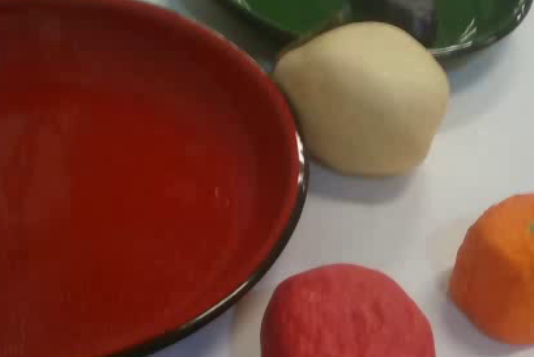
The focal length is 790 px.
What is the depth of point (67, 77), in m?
0.405
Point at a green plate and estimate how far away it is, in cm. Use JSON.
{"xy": [483, 3], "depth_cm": 53.2}
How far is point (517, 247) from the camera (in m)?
0.336
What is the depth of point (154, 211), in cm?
36.8
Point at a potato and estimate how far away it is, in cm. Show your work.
Pixel: (367, 92)
Edge pixels: (336, 28), (405, 172)
Span in the image = sqrt((405 - 336)^2 + (172 - 28)^2) = 160 px
Real span ≈ 7.8 cm
Distance from the camera = focal length * real span / span in the image = 790 * 7.8 / 160 = 38.5 cm
